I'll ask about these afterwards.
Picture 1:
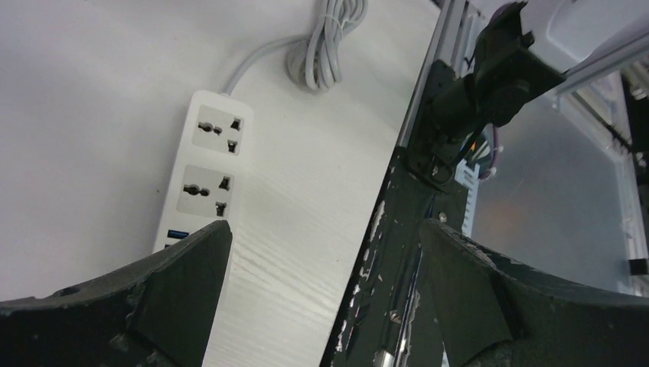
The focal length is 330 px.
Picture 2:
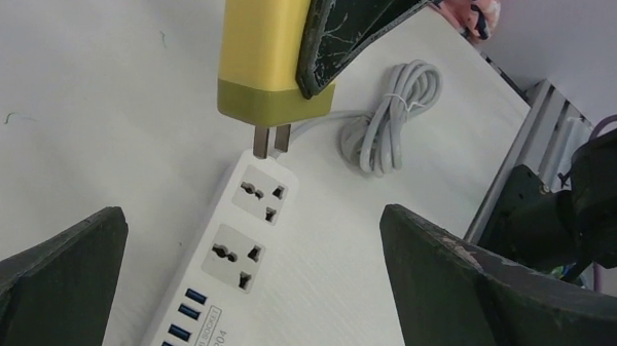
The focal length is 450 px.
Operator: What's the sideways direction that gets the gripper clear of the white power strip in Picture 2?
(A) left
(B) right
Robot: B
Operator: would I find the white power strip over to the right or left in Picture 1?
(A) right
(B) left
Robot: B
